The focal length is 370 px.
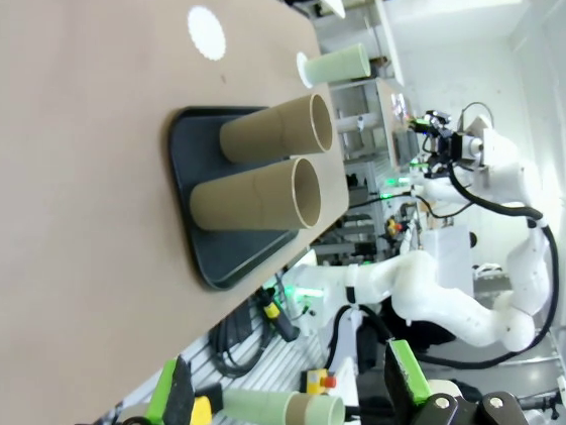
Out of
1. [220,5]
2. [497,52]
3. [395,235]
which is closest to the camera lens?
[220,5]

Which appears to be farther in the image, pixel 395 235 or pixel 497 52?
pixel 497 52

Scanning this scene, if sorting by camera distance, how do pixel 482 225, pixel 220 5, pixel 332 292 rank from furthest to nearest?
pixel 482 225 > pixel 332 292 > pixel 220 5

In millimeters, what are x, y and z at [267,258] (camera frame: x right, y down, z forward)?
(-26, 79, 625)

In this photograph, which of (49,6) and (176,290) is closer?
(49,6)

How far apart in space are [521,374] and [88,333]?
406.5 centimetres

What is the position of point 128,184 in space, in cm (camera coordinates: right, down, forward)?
(-17.4, -3.3, 39.1)

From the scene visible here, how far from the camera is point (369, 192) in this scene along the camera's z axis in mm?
2365

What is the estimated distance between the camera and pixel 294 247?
2.438 feet

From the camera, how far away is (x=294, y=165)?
1.329ft

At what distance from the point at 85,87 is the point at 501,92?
195.98 inches

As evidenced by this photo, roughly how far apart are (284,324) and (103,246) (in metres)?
0.621

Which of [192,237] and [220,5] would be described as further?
[220,5]

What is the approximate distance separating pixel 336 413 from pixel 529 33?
4.634 metres

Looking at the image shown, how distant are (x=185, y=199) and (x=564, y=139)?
4.160 metres

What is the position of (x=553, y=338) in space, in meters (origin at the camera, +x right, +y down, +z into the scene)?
(3.105, 1.404, 3.199)

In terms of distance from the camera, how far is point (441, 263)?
230.5cm

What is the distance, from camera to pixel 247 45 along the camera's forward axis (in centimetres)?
66.4

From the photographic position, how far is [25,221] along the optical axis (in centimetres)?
27.2

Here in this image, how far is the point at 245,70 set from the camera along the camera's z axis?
2.126 ft

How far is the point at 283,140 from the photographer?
1.638ft

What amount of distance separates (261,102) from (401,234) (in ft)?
6.406

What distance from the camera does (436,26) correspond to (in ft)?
11.684
